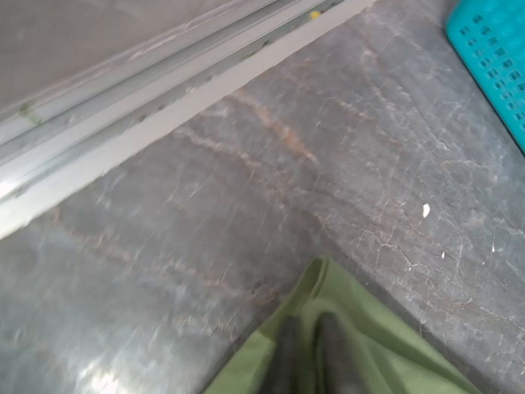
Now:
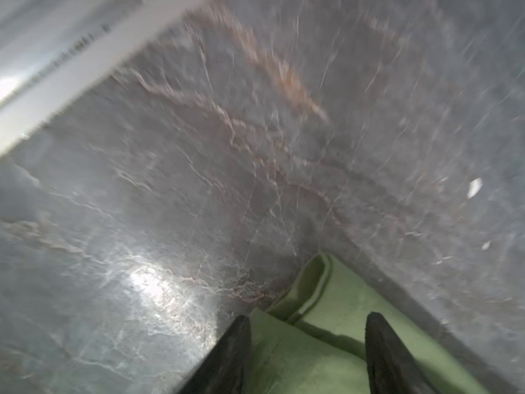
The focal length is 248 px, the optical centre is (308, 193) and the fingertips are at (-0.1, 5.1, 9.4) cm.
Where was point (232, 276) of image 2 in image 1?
[250, 280]
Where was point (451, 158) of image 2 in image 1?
[405, 188]
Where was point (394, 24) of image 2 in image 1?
[355, 105]
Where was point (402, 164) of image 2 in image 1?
[372, 193]
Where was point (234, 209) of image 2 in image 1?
[252, 225]
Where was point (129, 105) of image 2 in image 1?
[182, 152]
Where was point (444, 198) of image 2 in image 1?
[405, 218]
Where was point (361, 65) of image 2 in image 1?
[337, 128]
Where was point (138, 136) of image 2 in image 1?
[186, 172]
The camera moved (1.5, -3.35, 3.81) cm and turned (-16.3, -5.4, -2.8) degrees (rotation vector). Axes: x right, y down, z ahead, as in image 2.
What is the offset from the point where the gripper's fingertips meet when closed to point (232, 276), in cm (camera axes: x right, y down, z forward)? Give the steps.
Same point in image 1: (250, 280)
Lens distortion: small
Corrected for the turn = (250, 280) rotated by (16.3, 5.4, 2.8) degrees = (275, 203)
Parallax in y = 203 - 276 = -73 px
Pixels from centre = 203 - 193 = 10 px
Depth = (focal length * move down - pixels from centre * move ahead) / parallax = (248 * (-3.35) - 10 * 3.81) / (-73) = (-830.8 - 38.1) / (-73) = -868.9 / (-73) = 11.9 cm
Right of the camera ~ -3.7 cm
Down from the camera ~ 3.7 cm
From the fingertips = (right, down, depth) - fingertips = (-3.7, 3.7, 11.9) - (-0.1, 5.1, 9.4) = (-3.6, -1.4, 2.5) cm
Between the fingers? no
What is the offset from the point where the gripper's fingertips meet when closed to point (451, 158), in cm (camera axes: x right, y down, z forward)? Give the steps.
Same point in image 1: (405, 188)
Lens distortion: small
Corrected for the turn = (405, 188) rotated by (16.3, 5.4, 2.8) degrees = (440, 119)
Parallax in y = 119 - 158 = -39 px
Pixels from centre = 119 - 193 = -74 px
Depth = (focal length * move down - pixels from centre * move ahead) / parallax = (248 * (-3.35) - (-74) * 3.81) / (-39) = (-830.8 - (-281.94)) / (-39) = -548.86 / (-39) = 14.1 cm
Right of the camera = (x - centre x) * depth / focal length = (451 - 308) * 14.1 / 248 = 8.1 cm
Down from the camera = (y - centre y) * depth / focal length = (158 - 193) * 14.1 / 248 = -2.0 cm
From the fingertips = (right, down, depth) - fingertips = (8.1, -2.0, 14.1) - (-0.1, 5.1, 9.4) = (8.2, -7.1, 4.7) cm
Between the fingers? no
